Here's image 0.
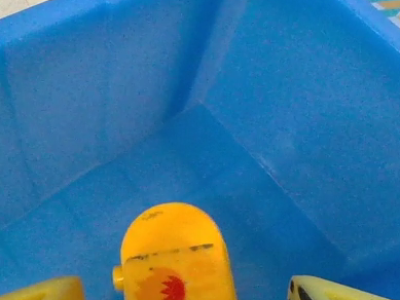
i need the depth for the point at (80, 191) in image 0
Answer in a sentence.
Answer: Measured from the camera, the point at (80, 191) in image 0 is 20.6 centimeters away.
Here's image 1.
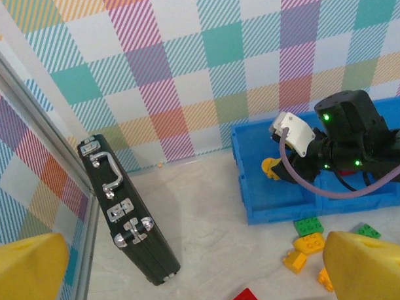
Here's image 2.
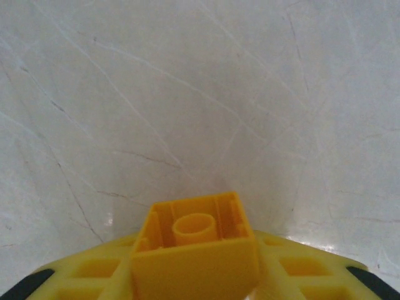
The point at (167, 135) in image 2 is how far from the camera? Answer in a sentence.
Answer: The depth of the point at (167, 135) in image 2 is 8.5 centimeters.
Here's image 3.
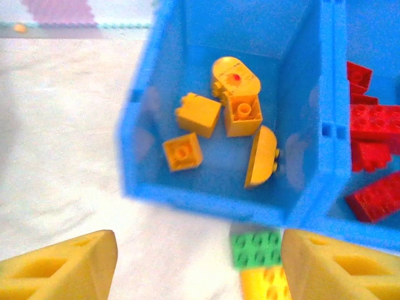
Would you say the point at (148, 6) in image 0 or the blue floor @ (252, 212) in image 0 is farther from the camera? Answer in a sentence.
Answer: As for the point at (148, 6) in image 0 and the blue floor @ (252, 212) in image 0, the farther away is the blue floor @ (252, 212) in image 0.
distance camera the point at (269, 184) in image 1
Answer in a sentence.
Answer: From the lens, the point at (269, 184) in image 1 is about 65.1 centimeters away.
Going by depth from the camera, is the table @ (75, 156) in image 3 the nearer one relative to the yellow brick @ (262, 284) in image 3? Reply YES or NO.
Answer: NO
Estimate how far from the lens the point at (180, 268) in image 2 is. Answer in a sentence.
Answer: Measured from the camera, the point at (180, 268) in image 2 is 6.1 centimeters away.
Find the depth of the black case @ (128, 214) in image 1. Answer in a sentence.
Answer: The z-distance from the camera to the black case @ (128, 214) in image 1 is 40.4 centimeters.
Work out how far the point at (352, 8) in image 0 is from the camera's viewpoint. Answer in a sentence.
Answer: The depth of the point at (352, 8) in image 0 is 15.2 centimeters.
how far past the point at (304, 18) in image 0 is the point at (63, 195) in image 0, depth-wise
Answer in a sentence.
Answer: The front-to-back separation from the point at (304, 18) in image 0 back to the point at (63, 195) in image 0 is 3.5 centimeters.
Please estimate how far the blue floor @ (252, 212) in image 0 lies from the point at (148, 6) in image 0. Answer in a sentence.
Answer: Going straight from the blue floor @ (252, 212) in image 0 to the point at (148, 6) in image 0 covers 12.6 centimeters.
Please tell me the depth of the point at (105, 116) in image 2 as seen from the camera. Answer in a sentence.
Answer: The z-distance from the camera to the point at (105, 116) in image 2 is 8.4 centimeters.
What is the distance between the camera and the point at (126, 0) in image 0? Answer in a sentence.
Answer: From the lens, the point at (126, 0) in image 0 is about 12.9 centimeters away.
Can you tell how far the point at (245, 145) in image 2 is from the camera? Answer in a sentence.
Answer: The estimated depth of the point at (245, 145) in image 2 from the camera is 8.5 centimeters.
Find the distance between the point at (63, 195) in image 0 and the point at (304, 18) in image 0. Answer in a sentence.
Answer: distance from the point at (63, 195) in image 0 to the point at (304, 18) in image 0 is roughly 14.1 centimeters
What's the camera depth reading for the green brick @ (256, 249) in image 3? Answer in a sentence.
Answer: The distance between the lens and the green brick @ (256, 249) in image 3 is 23.2 centimeters.
